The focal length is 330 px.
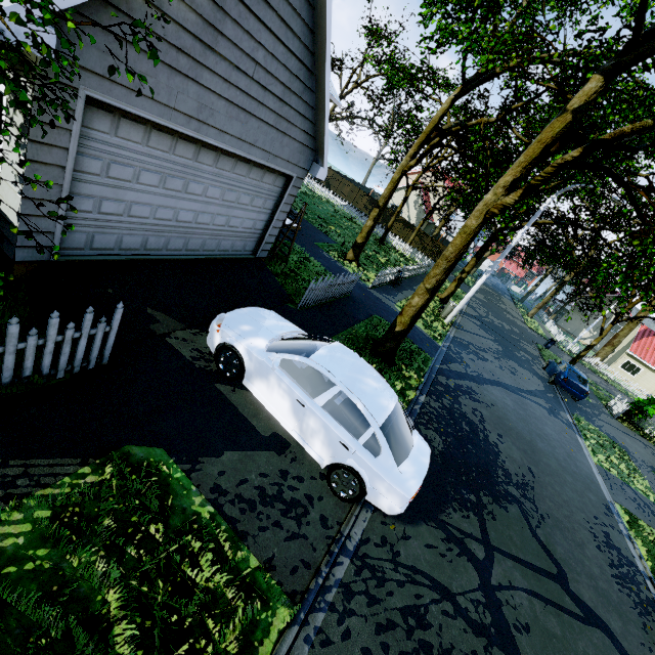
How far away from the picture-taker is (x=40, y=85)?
7.93ft

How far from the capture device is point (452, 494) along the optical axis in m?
6.76

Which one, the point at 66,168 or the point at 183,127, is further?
the point at 183,127

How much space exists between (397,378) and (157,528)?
23.9ft

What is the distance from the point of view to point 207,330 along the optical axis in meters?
6.67

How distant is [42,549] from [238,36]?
7.07 metres

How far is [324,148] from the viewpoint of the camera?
8305 millimetres

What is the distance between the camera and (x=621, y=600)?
6.88 m

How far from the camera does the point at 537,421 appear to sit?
13.1 m

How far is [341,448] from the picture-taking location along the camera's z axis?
4984 millimetres

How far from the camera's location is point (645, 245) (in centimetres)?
741

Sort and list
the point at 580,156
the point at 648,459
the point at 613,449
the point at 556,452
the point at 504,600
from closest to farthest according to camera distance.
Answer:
1. the point at 504,600
2. the point at 580,156
3. the point at 556,452
4. the point at 613,449
5. the point at 648,459

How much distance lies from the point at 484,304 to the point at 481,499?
1143 inches

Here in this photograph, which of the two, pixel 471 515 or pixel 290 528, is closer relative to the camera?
pixel 290 528

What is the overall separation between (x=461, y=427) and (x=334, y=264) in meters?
8.85

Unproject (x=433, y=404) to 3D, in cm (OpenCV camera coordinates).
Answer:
(310, 226, 957)

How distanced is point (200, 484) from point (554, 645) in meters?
6.03

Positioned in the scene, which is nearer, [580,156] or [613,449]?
[580,156]

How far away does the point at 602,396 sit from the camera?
2403cm

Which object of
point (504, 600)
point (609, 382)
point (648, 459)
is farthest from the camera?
point (609, 382)

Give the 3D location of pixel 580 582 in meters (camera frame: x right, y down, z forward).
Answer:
(5.13, 5.17, 6.63)

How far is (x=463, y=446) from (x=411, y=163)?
1194cm

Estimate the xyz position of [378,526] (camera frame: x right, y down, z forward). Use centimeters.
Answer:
(81, 317, 521)
